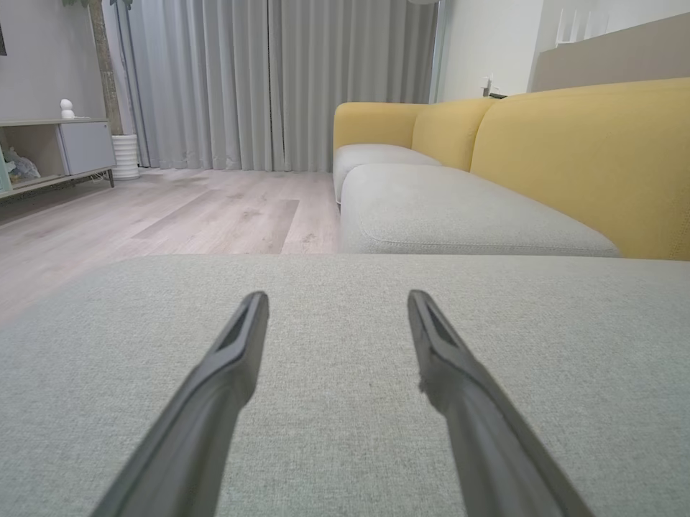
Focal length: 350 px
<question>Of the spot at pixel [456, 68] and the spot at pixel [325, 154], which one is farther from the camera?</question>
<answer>spot at pixel [325, 154]</answer>
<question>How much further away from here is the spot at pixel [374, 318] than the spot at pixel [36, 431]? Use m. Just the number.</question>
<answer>0.12</answer>
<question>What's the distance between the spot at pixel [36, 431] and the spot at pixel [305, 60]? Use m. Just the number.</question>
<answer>3.78</answer>
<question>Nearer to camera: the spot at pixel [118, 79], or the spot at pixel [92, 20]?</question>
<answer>spot at pixel [92, 20]</answer>
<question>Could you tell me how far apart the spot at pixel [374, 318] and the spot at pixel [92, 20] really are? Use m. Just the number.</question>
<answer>3.60</answer>
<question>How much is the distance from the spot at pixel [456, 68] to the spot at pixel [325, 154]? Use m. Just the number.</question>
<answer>1.45</answer>
